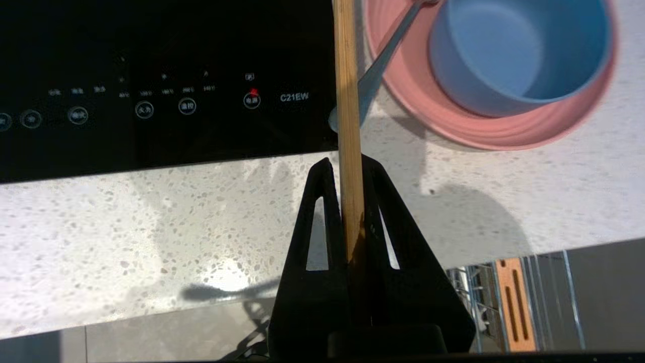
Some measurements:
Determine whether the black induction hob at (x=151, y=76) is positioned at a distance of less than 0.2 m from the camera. No.
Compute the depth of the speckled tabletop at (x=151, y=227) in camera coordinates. 23.3 cm.
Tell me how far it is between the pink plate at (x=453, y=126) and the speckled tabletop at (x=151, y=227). 23.0 cm.
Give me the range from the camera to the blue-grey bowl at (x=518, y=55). 24.9 cm.
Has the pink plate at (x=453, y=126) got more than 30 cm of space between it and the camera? No.
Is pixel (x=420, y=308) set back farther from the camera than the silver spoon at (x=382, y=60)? No.
